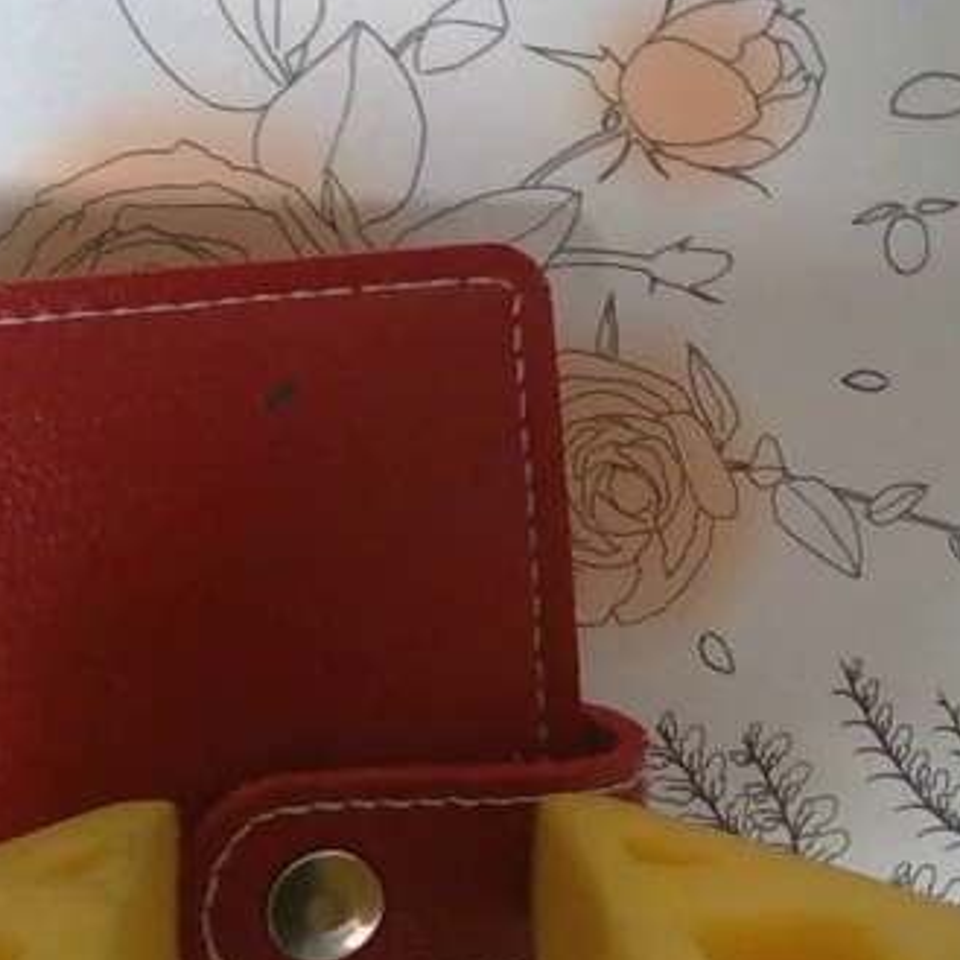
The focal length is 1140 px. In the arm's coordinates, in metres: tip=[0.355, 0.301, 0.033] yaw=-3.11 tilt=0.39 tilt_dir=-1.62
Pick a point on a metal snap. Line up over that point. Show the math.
Metal snap: pixel (328, 906)
Where the gripper would land: (361, 850)
Error right in the picture ≈ -0.003 m
Error up in the picture ≈ -0.002 m
Picture right, in the arm's axes = (cos(yaw), sin(yaw)) = (cos(-3.11), sin(-3.11)) = (-1.000, -0.032)
Picture up, in the arm's axes = (-sin(yaw), cos(yaw)) = (0.032, -1.000)
Move = error right × picture right + error up × picture up = -0.003 × (-1.000, -0.032) + (-0.002) × (0.032, -1.000) = (0.003, 0.002) m
New position = tip + move = (0.355, 0.301) + (0.003, 0.002) = (0.358, 0.303) m
Distance to move = √(0.003² + 0.002²) = 0.004 m
Lined up before the move (within 0.02 m)? 0.004 < 0.02, so yes
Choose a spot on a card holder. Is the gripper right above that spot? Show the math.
Card holder: pixel (77, 593)
Where the gripper would land: (361, 850)
Error right in the picture ≈ -0.022 m
Error up in the picture ≈ 0.023 m
Picture right, in the arm's axes = (cos(yaw), sin(yaw)) = (cos(-3.11), sin(-3.11)) = (-1.000, -0.032)
Picture up, in the arm's axes = (-sin(yaw), cos(yaw)) = (0.032, -1.000)
Move = error right × picture right + error up × picture up = -0.022 × (-1.000, -0.032) + 0.023 × (0.032, -1.000) = (0.023, -0.022) m
New position = tip + move = (0.355, 0.301) + (0.023, -0.022) = (0.378, 0.279) m
Distance to move = √(0.023² + (-0.022)²) = 0.032 m
Lined up (within 0.02 m)? 0.032 ≥ 0.02, so no
